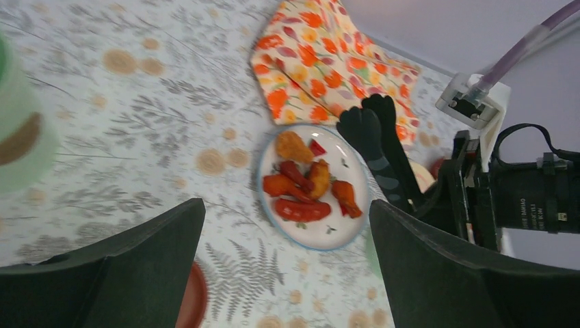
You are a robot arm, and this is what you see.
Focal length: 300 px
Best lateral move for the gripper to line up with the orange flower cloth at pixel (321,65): right.
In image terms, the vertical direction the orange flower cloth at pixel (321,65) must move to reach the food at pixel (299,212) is down.
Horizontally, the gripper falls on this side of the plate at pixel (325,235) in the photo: left
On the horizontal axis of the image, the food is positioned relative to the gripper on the right.
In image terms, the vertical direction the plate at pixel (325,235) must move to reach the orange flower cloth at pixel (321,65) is up.
